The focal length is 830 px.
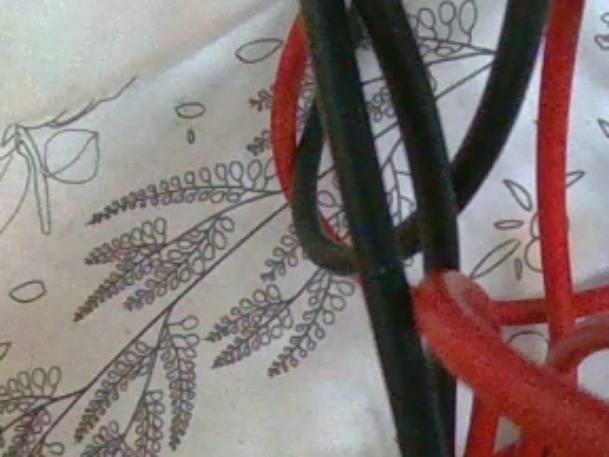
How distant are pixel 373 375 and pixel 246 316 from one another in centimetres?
1.9

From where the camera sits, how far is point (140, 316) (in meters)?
0.118

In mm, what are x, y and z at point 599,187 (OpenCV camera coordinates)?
(38, -5, 102)

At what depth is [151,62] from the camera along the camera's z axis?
126mm

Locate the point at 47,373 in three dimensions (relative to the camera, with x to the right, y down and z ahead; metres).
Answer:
(-0.035, 0.020, 0.121)

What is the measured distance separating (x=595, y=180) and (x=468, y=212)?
1.7 centimetres

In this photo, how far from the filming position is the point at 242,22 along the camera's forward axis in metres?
0.124

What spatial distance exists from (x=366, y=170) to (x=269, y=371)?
2.02 inches

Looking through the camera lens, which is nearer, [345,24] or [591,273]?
[345,24]

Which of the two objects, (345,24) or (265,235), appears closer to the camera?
(345,24)

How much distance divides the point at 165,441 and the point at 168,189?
0.035m

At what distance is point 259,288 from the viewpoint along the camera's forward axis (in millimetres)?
114

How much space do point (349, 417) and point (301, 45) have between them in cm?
5.1

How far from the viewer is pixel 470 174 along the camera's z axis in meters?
0.083

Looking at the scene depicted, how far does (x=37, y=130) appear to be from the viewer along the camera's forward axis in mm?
131

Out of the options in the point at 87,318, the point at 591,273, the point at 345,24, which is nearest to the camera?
the point at 345,24

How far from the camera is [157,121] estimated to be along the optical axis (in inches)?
4.90

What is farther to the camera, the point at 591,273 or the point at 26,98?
the point at 26,98

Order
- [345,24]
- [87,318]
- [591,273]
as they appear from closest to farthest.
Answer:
[345,24]
[591,273]
[87,318]

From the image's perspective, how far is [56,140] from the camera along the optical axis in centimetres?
12.9

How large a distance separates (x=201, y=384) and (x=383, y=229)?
0.054 m

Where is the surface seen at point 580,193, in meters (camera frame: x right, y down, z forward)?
(0.036, -0.005, 0.103)

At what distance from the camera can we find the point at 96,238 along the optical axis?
0.405 feet
